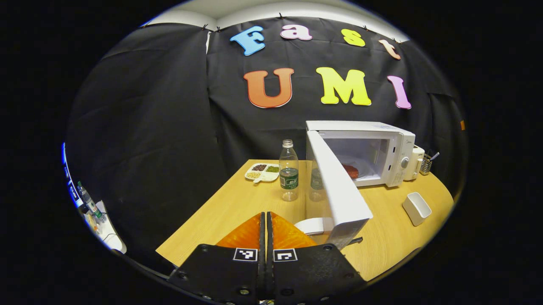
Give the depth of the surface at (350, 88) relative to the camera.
From the look of it, the surface at (350, 88) is 62.9 cm from the camera.
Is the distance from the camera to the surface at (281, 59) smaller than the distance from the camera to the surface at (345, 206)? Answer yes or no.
No
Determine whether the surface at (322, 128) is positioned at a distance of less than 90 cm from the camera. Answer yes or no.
Yes
